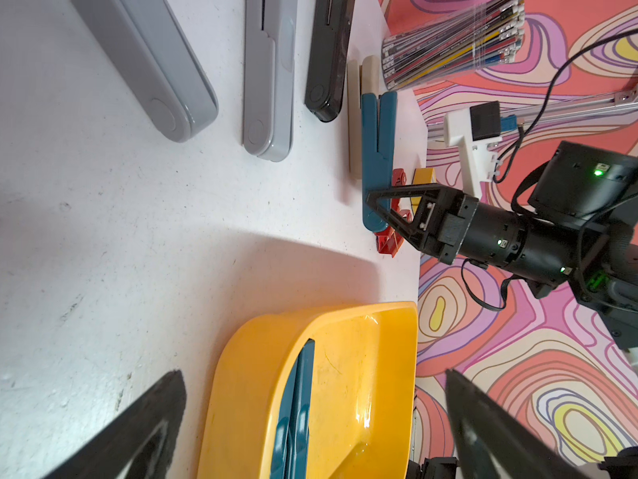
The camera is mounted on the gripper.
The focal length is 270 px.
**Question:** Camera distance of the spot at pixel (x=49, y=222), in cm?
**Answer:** Around 11.3 centimeters.

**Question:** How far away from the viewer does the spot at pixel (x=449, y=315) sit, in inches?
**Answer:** Around 29.8 inches.

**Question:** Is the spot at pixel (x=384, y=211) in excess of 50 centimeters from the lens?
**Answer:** Nope.

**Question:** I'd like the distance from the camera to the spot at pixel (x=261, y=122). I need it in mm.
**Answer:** Around 189 millimeters.

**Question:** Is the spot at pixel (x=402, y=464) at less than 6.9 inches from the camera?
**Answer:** Nope.

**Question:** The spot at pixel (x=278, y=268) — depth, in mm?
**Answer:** Around 243 millimeters.

